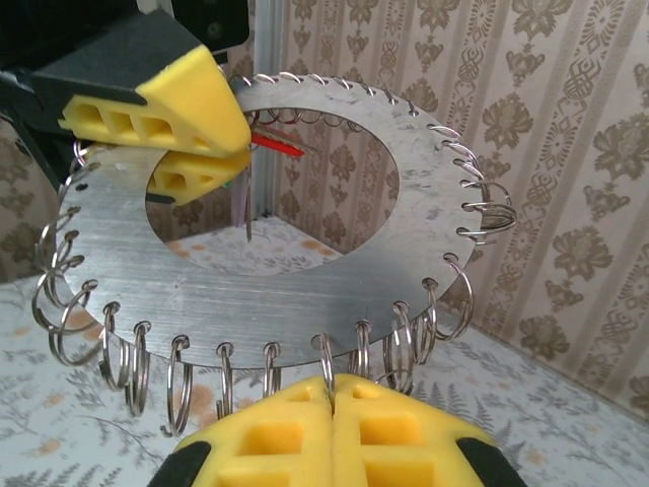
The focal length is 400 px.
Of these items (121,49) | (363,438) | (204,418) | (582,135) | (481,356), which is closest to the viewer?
(363,438)

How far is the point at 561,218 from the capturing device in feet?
1.672

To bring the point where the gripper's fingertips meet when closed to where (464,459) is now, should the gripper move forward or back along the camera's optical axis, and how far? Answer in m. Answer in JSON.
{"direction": "back", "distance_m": 0.036}

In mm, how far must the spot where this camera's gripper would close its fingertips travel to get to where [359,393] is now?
14

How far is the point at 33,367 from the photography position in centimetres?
44.3

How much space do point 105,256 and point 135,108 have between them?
5.4 centimetres

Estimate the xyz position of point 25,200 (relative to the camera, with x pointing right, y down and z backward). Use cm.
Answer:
(-47.9, -6.8, -62.2)

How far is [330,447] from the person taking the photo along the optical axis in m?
0.061

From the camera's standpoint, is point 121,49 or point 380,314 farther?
point 121,49

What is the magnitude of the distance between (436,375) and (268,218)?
0.516 meters

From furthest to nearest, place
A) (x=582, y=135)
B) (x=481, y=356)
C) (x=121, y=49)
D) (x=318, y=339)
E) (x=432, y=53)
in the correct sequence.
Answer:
(x=432, y=53) > (x=481, y=356) > (x=582, y=135) > (x=121, y=49) > (x=318, y=339)

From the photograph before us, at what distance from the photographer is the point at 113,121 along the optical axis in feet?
0.458

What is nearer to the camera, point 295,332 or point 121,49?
point 295,332

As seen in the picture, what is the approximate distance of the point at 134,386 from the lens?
98 mm

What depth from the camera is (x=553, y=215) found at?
51.6 centimetres

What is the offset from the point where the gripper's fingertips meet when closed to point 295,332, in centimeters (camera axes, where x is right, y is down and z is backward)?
(-0.9, -1.4, -0.4)

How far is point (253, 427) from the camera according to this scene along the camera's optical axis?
0.226 feet

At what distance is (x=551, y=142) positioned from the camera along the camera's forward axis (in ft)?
1.635

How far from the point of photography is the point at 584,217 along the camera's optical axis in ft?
1.610

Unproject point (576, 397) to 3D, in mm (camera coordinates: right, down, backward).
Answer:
(313, 194, -492)

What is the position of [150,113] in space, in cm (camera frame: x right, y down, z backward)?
(-6.1, -4.5, -13.5)

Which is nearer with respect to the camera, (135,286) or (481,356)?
(135,286)

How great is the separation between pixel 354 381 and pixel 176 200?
0.121 metres

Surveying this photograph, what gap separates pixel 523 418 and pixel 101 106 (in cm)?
50.7

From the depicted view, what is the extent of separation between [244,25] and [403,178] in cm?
14.8

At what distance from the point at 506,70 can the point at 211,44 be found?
17.35 inches

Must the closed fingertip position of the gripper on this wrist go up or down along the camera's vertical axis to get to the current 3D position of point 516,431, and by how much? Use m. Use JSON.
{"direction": "down", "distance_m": 0.174}
